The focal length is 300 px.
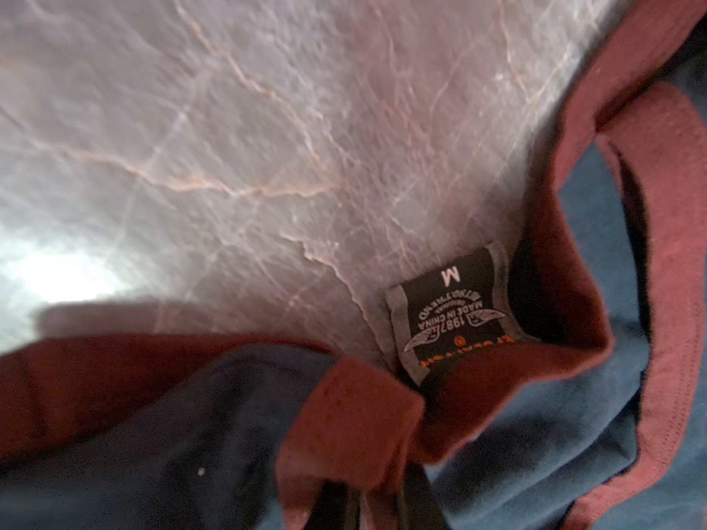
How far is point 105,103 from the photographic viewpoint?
0.057 m

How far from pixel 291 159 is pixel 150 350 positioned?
51 millimetres

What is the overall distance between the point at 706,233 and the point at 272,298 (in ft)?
0.441

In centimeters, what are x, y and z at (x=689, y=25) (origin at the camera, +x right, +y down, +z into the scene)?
(9.3, -6.2, 7.4)

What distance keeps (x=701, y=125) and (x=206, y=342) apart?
139 millimetres

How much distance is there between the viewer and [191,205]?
65 mm

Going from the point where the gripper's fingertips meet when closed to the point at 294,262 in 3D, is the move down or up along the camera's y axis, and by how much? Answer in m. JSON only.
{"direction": "up", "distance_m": 0.051}

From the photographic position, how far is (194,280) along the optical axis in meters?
0.070

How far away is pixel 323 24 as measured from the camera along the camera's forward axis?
0.204 ft

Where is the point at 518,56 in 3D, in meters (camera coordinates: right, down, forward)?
(0.045, -0.053, 0.077)

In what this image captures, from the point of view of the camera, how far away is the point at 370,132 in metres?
0.072

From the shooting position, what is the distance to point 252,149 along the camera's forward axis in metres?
0.066

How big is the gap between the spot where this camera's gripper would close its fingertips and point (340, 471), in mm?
28

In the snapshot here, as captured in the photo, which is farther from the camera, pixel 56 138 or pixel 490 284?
pixel 490 284

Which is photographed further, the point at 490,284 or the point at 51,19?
the point at 490,284

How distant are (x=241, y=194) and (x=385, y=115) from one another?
0.038 meters

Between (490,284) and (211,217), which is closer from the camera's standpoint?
(211,217)

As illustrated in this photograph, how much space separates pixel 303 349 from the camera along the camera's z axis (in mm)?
83

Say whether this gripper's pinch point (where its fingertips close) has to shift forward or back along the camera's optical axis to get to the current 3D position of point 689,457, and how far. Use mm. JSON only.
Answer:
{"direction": "forward", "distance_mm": 41}

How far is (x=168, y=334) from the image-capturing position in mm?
72

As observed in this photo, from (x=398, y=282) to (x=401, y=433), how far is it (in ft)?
0.120

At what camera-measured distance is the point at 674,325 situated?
0.108m

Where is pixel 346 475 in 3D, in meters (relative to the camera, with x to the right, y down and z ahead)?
(-0.001, 0.044, 0.068)

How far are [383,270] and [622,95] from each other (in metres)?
0.086

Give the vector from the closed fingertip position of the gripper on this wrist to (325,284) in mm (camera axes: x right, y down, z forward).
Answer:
(-14, -45, -14)
